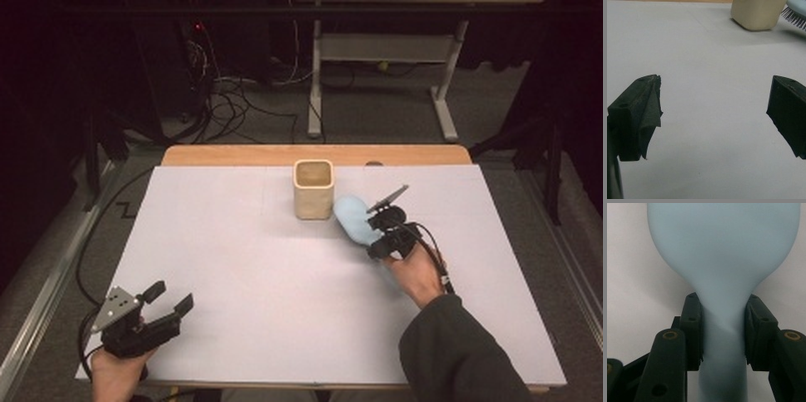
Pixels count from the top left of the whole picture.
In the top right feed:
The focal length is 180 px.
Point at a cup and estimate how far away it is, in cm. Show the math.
Location: (757, 13)
Endpoints: (730, 15), (779, 15)
Apparent size = 779 - 730 = 49 px
Actual size ≈ 9.4 cm
Depth = focal length × actual size / apparent size = 180 × 9.4 / 49 = 34.5 cm
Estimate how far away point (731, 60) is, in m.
0.258
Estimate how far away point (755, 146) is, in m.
0.155
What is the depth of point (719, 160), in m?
0.139
